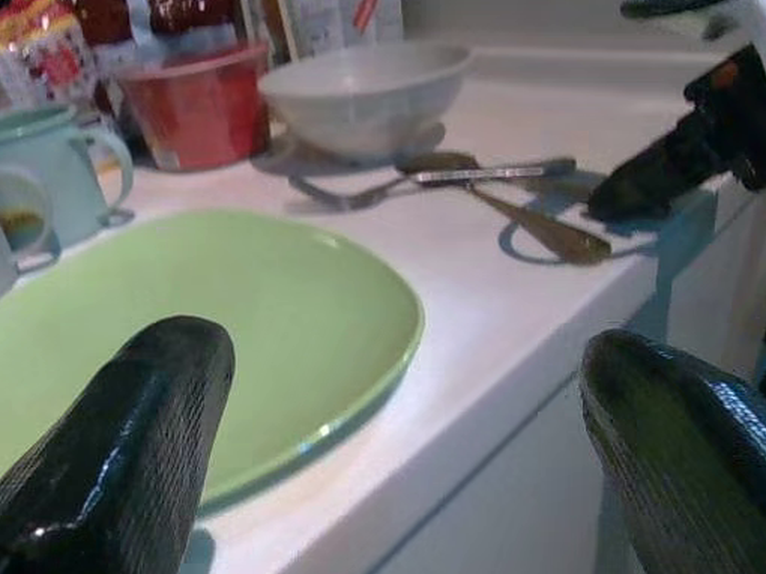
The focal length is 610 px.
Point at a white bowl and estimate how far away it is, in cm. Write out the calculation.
Location: (364, 122)
Edges: (277, 114), (457, 92)
Apparent size = sqrt((457 - 277)^2 + (114 - 92)^2) = 181 px
Physical size: about 12.5 cm
Distance from the camera = focal length * physical size / apparent size = 610 * 12.5 / 181 = 42.1 cm
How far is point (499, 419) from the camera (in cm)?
24.5
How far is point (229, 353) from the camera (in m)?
0.10
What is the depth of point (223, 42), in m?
0.55
